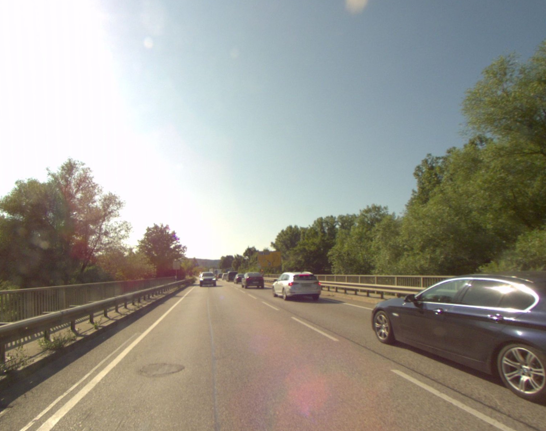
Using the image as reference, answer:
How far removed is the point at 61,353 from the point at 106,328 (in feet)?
10.3

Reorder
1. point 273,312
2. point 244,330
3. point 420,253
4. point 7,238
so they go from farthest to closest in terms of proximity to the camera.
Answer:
point 7,238, point 420,253, point 273,312, point 244,330

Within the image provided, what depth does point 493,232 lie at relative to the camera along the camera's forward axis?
865 inches

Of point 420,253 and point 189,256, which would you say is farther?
point 189,256

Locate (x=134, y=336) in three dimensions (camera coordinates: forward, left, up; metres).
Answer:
(7.89, 3.69, -3.18)

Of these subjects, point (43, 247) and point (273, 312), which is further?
point (43, 247)

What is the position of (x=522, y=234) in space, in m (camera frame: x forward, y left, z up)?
(20.87, -12.95, -1.30)

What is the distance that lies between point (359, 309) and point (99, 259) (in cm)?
2651

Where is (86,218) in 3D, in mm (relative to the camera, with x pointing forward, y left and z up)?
(26986, 16618, -56)

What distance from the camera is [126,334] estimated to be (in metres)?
8.09

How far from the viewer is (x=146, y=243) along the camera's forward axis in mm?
50074

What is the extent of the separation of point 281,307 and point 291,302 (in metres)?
2.57

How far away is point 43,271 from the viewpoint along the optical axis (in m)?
25.0

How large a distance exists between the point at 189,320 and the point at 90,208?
78.9ft

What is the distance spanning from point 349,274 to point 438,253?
7.47 metres

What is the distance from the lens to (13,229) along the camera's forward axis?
2635cm

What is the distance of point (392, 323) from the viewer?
654 cm

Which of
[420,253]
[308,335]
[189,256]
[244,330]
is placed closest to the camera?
[308,335]

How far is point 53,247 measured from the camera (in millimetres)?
28074

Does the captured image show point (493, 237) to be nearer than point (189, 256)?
Yes

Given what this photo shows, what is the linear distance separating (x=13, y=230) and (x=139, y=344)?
26613 mm

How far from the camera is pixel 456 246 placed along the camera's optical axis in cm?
2045

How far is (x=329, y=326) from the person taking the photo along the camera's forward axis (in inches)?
387
